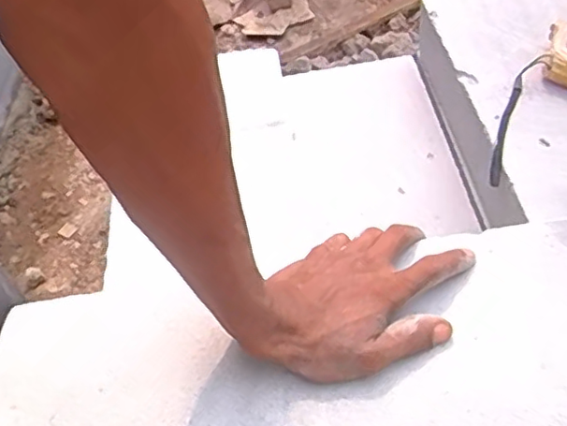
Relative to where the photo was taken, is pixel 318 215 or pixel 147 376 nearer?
pixel 147 376

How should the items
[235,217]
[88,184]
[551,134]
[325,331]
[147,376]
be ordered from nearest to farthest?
[235,217]
[325,331]
[147,376]
[551,134]
[88,184]

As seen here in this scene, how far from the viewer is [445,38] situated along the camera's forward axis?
0.729 m

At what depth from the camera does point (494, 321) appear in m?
0.405

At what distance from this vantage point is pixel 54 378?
1.397 feet

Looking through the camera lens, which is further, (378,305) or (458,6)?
(458,6)

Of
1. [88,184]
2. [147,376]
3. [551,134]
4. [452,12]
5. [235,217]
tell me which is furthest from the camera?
[88,184]

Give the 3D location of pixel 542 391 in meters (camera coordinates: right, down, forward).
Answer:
(0.157, 0.109, 0.371)

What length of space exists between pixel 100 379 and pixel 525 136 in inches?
18.27

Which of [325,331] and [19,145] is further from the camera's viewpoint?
[19,145]

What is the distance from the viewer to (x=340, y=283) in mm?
403

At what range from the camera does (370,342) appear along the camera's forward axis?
37.8 centimetres

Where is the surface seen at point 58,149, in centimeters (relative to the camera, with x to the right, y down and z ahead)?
(-52.6, -15.0, 145.1)

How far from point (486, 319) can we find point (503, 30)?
0.450 meters

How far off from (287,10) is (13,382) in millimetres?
1395

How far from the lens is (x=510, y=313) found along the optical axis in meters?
0.406

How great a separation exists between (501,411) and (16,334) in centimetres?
33.6

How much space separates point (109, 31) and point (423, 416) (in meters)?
0.283

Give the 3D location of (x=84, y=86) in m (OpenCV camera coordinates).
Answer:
(-0.081, -0.052, 0.252)

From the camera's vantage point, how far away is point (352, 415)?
1.249 ft

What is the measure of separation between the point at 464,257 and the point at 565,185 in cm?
22.8

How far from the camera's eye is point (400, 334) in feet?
1.271

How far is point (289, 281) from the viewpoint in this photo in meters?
0.409
